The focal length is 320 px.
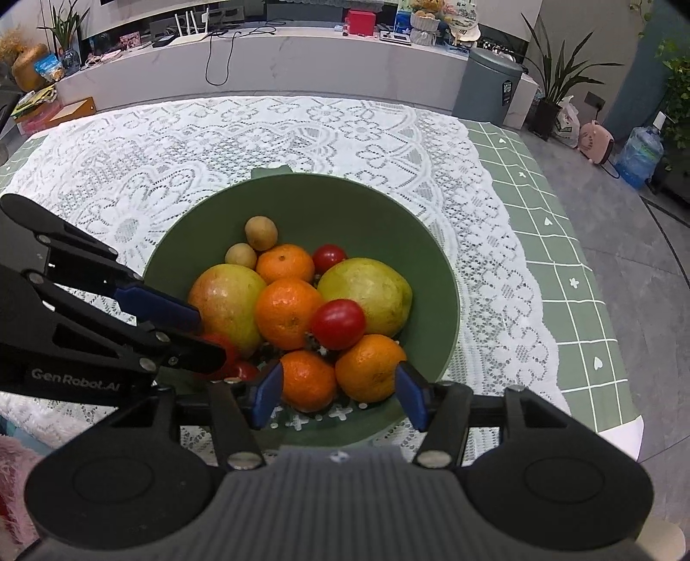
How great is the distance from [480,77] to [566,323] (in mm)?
1258

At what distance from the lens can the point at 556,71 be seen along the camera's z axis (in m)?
1.12

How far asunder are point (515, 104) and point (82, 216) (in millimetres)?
1782

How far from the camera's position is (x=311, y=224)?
0.26 meters

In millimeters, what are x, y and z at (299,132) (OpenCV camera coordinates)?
(-56, -224, 417)

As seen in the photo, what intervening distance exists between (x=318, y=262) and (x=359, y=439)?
0.15m

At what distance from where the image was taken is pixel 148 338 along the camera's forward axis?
0.382ft

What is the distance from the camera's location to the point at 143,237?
11.75 inches

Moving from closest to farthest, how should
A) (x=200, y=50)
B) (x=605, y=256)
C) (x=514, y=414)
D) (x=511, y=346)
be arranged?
(x=514, y=414) < (x=511, y=346) < (x=605, y=256) < (x=200, y=50)

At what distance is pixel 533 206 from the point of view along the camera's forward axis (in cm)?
37.9

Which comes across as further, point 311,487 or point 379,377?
point 379,377

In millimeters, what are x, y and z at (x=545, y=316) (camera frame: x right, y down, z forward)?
(210, 26, 282)

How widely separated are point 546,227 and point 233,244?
374mm

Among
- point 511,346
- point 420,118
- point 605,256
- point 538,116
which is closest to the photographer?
point 511,346

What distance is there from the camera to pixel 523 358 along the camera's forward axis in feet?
0.84

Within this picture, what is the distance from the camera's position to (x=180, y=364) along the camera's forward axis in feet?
0.46

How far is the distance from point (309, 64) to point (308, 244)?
1.42 metres

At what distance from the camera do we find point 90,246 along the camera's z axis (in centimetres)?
13.9

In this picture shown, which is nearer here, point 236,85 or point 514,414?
point 514,414

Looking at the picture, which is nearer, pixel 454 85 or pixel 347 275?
pixel 347 275

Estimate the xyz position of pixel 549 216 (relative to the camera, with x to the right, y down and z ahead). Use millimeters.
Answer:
(290, -103, 371)

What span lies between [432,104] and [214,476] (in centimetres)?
171.6

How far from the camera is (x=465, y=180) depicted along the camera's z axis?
15.34 inches
